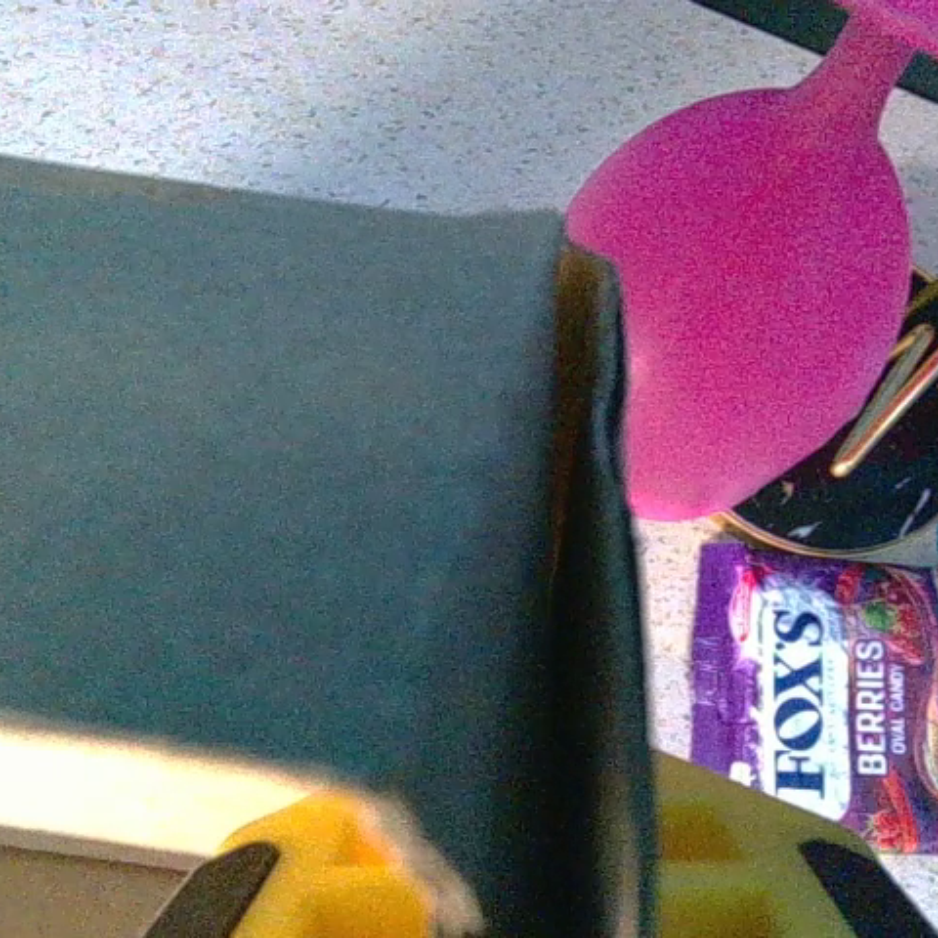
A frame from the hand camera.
Is the pink goblet near (757, 333) inside 10 centimeters of the manipulator's finger tips? Answer in JSON. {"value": true}
